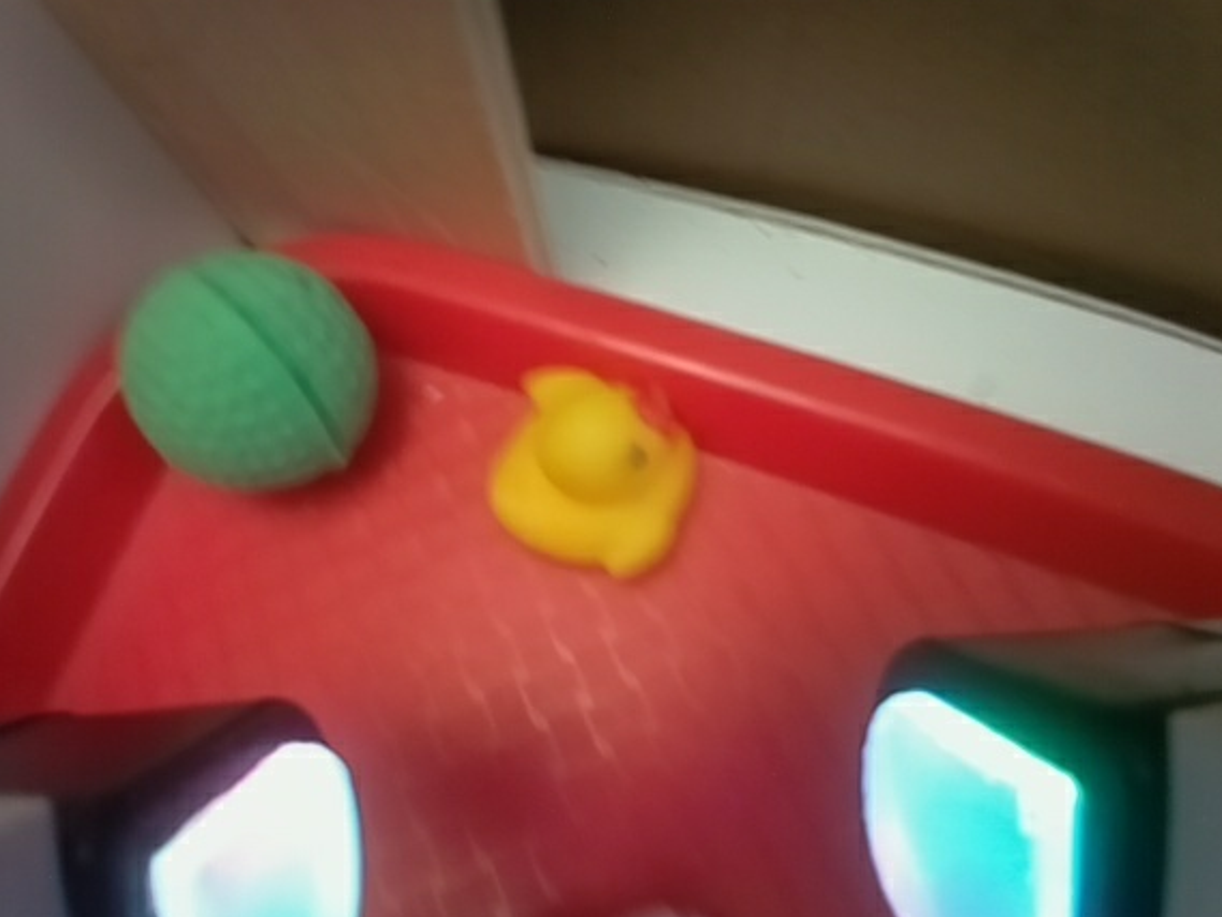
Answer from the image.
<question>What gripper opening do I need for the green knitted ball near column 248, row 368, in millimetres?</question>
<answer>40 millimetres</answer>
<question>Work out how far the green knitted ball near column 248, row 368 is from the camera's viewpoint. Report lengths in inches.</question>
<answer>4.2 inches</answer>
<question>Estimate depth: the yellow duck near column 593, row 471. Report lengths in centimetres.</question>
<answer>10.6 centimetres</answer>
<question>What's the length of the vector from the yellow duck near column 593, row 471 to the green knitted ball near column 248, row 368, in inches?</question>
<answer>2.2 inches</answer>
